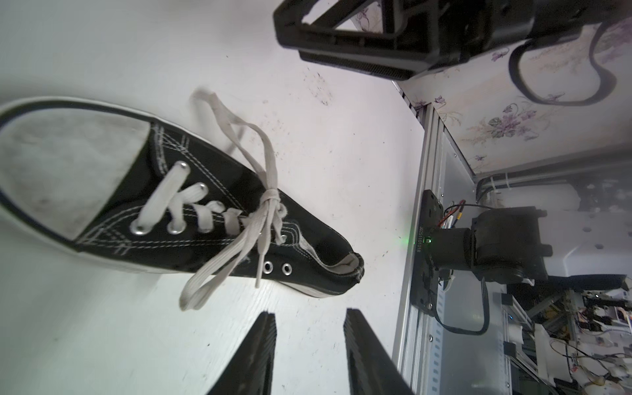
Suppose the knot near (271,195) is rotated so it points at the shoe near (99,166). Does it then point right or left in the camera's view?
left
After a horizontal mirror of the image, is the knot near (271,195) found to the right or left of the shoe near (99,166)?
left
